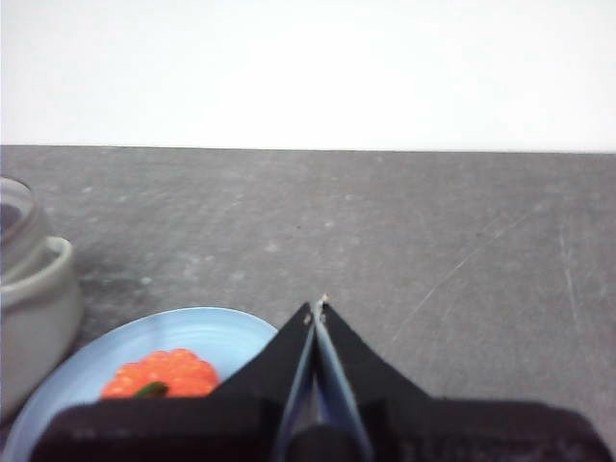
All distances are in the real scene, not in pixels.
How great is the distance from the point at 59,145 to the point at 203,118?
32.2cm

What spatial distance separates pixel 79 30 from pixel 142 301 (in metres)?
0.59

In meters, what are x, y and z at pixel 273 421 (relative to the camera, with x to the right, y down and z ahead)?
(-0.006, 0.029, 0.065)

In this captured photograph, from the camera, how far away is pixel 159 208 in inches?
24.60

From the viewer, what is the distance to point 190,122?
827 mm

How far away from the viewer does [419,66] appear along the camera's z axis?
70.8 cm

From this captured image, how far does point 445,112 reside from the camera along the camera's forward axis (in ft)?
2.42

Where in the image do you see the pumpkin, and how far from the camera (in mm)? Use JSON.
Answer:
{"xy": [159, 376], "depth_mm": 291}

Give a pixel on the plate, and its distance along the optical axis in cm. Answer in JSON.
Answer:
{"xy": [207, 332], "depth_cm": 39.1}

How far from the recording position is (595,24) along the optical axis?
0.63m

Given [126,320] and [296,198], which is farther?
[296,198]

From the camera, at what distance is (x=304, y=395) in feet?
0.34

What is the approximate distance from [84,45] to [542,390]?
2.867ft

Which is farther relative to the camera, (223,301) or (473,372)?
(223,301)

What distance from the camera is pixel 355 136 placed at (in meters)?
0.79

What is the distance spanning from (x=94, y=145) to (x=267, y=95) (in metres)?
0.38

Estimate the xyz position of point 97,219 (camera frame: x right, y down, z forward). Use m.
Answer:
(-0.302, -0.014, 0.604)

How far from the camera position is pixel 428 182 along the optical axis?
657mm

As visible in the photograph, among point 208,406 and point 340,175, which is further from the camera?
point 340,175
